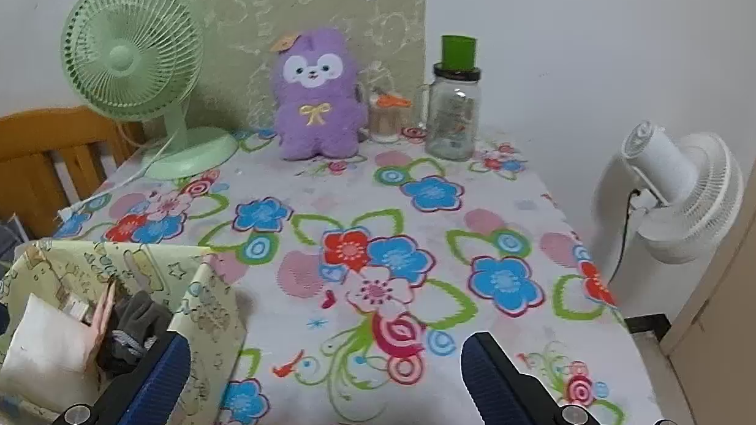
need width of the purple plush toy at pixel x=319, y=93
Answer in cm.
Approx. 12.8 cm
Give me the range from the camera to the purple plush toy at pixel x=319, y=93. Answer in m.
Approx. 0.536 m
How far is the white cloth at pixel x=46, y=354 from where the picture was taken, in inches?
Approx. 7.8 in
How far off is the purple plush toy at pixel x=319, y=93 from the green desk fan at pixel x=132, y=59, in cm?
Approx. 27.4 cm
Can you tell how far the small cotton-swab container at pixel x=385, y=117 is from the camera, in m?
Approx. 0.583 m
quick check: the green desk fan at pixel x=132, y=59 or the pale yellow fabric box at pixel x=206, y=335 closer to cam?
The pale yellow fabric box
